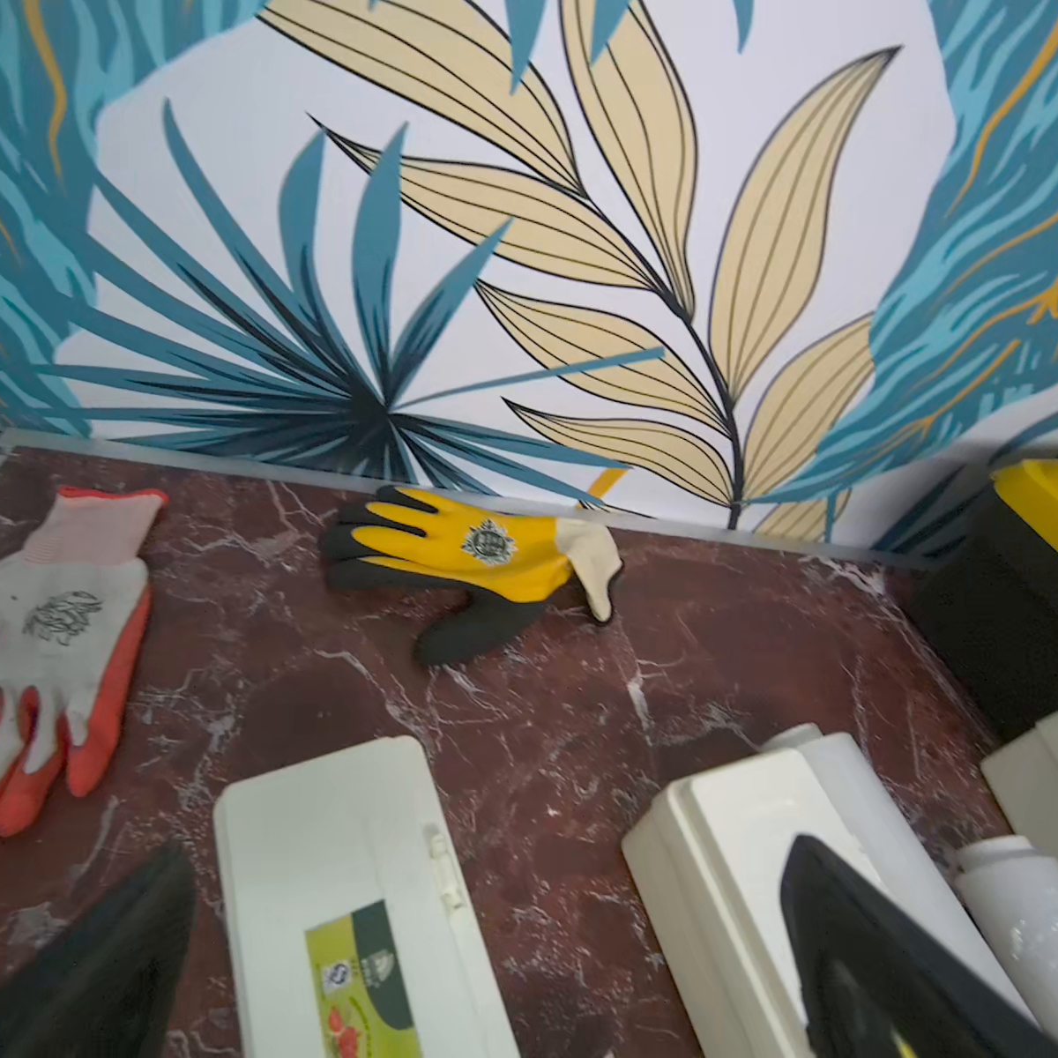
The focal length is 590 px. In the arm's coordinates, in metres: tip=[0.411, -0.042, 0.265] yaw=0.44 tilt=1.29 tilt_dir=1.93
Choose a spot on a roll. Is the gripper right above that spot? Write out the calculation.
Roll: pixel (919, 887)
Going straight down, the gripper lands at: (365, 1034)
Offset right in the image ≈ 0.287 m
Offset up in the image ≈ 0.069 m
Image right, in the arm's axes = (cos(yaw), sin(yaw)) = (cos(0.44), sin(0.44)) = (0.905, 0.426)
Image up, in the arm's axes = (-sin(yaw), cos(yaw)) = (-0.426, 0.905)
Move = offset right * image right + offset up * image up = 0.287 * (0.905, 0.426) + 0.069 * (-0.426, 0.905) = (0.230, 0.185) m
New position = tip + move = (0.411, -0.042) + (0.230, 0.185) = (0.641, 0.143) m
Length of the move = sqrt(0.230^2 + 0.185^2) = 0.295 m
Lined up (within 0.02 m)? 0.295 >= 0.02, so no
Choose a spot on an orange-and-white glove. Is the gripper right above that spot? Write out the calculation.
Orange-and-white glove: pixel (55, 611)
Going straight down, the gripper lands at: (365, 1034)
Offset right in the image ≈ -0.202 m
Offset up in the image ≈ 0.188 m
Image right, in the arm's axes = (cos(yaw), sin(yaw)) = (cos(0.44), sin(0.44)) = (0.905, 0.426)
Image up, in the arm's axes = (-sin(yaw), cos(yaw)) = (-0.426, 0.905)
Move = offset right * image right + offset up * image up = -0.202 * (0.905, 0.426) + 0.188 * (-0.426, 0.905) = (-0.263, 0.084) m
New position = tip + move = (0.411, -0.042) + (-0.263, 0.084) = (0.148, 0.042) m
Length of the move = sqrt((-0.263)^2 + 0.084^2) = 0.276 m
Lined up (within 0.02 m)? 0.276 >= 0.02, so no
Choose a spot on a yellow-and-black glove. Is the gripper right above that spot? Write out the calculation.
Yellow-and-black glove: pixel (413, 538)
Going straight down, the gripper lands at: (365, 1034)
Offset right in the image ≈ 0.001 m
Offset up in the image ≈ 0.278 m
Image right, in the arm's axes = (cos(yaw), sin(yaw)) = (cos(0.44), sin(0.44)) = (0.905, 0.426)
Image up, in the arm's axes = (-sin(yaw), cos(yaw)) = (-0.426, 0.905)
Move = offset right * image right + offset up * image up = 0.001 * (0.905, 0.426) + 0.278 * (-0.426, 0.905) = (-0.118, 0.252) m
New position = tip + move = (0.411, -0.042) + (-0.118, 0.252) = (0.293, 0.210) m
Length of the move = sqrt((-0.118)^2 + 0.252^2) = 0.278 m
Lined up (within 0.02 m)? 0.278 >= 0.02, so no
